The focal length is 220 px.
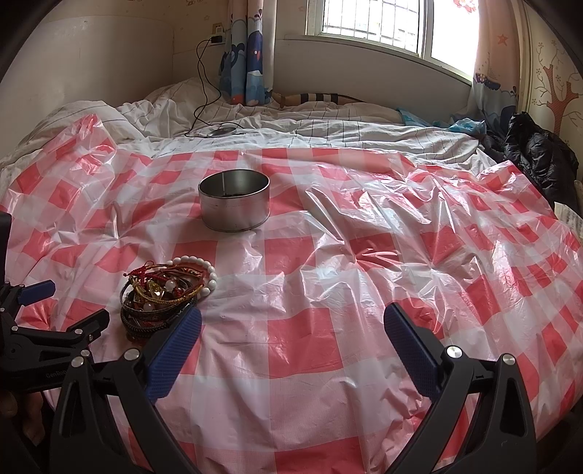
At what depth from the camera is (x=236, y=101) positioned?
2.101 ft

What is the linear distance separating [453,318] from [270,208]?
0.658 feet

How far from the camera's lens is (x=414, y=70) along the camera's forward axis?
2.156 ft

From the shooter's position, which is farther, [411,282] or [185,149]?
[185,149]

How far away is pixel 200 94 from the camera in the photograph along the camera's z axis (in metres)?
0.565

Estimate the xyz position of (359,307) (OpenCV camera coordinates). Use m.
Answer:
(0.047, 0.043, 0.145)

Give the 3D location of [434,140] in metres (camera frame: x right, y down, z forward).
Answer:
(0.450, -0.329, 0.549)

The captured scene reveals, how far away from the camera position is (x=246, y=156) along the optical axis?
0.334m

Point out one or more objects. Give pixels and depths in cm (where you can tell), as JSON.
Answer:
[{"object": "black jacket", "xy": [539, 156]}, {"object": "curtain", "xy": [248, 54], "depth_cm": 55.1}, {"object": "rumpled white duvet", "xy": [328, 131], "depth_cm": 53.3}]

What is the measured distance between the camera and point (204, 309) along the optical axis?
14.1 centimetres

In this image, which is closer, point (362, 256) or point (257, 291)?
point (257, 291)

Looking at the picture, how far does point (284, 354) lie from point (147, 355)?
0.078m

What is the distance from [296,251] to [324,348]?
0.287ft

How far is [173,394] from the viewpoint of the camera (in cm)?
9.3

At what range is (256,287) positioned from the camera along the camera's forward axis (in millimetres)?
158

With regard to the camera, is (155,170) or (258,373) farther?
(155,170)

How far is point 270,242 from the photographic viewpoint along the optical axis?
194mm

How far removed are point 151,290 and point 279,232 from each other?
12.0 cm
